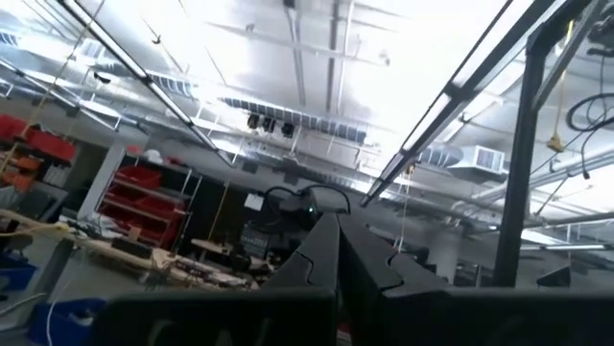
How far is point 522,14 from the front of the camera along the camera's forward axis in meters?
1.475

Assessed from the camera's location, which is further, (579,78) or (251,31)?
(251,31)

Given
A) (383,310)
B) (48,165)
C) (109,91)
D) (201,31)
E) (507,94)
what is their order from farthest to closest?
(109,91), (201,31), (507,94), (48,165), (383,310)

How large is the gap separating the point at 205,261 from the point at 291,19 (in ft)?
11.600

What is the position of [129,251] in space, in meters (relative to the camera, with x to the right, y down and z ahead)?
(-1.203, 0.502, 2.056)

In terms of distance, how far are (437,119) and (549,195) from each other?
2.896m

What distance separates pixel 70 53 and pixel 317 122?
11.546ft

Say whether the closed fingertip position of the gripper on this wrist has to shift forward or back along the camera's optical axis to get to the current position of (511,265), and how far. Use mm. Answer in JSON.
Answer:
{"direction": "forward", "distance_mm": 571}

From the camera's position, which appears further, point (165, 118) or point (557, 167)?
point (165, 118)

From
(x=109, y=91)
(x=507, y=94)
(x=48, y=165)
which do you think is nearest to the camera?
(x=48, y=165)

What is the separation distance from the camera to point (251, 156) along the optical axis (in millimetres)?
5166

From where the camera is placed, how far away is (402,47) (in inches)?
108.15

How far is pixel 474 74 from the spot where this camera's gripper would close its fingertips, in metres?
2.181

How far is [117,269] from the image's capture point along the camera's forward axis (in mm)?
3857

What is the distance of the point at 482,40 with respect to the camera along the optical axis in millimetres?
1836

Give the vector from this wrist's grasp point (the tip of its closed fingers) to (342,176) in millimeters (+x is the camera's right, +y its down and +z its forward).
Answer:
(522, -12, 4990)

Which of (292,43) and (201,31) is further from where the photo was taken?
(201,31)

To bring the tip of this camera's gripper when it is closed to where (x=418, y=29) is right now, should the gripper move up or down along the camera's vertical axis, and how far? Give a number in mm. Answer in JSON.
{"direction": "up", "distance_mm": 1211}

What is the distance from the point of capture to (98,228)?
233.5cm

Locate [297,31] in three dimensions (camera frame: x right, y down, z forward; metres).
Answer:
(-0.114, -1.414, 3.030)

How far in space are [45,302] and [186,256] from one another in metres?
2.401

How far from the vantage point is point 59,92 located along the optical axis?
5.163 metres

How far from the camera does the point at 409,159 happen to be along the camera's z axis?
3399mm

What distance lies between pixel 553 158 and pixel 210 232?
468.7 cm

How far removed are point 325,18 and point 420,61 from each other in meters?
0.939

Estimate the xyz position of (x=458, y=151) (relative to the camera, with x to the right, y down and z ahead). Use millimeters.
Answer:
(1928, -318, 4014)

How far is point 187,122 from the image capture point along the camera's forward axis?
4760mm
